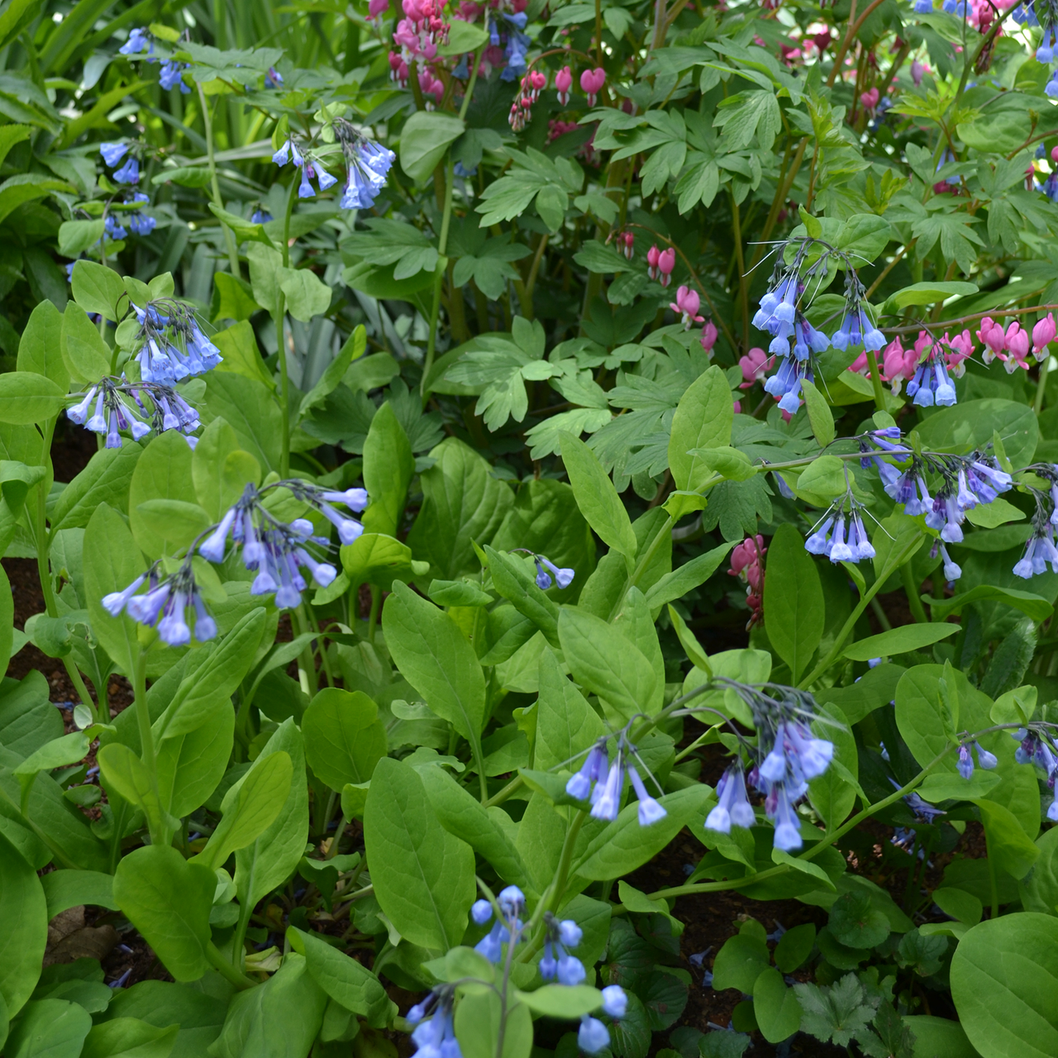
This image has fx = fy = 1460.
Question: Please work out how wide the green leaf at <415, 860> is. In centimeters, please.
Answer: 4.0 cm

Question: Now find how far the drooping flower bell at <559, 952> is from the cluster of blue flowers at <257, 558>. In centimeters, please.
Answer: 17.4 cm

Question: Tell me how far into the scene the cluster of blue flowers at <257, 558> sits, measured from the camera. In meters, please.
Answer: 0.506 m

